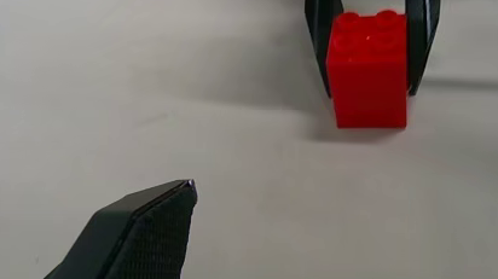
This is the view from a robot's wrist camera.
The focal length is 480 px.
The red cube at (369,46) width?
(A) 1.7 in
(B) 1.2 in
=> B
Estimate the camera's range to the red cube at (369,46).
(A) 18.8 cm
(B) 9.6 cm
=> A
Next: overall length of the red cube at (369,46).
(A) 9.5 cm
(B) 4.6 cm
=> B
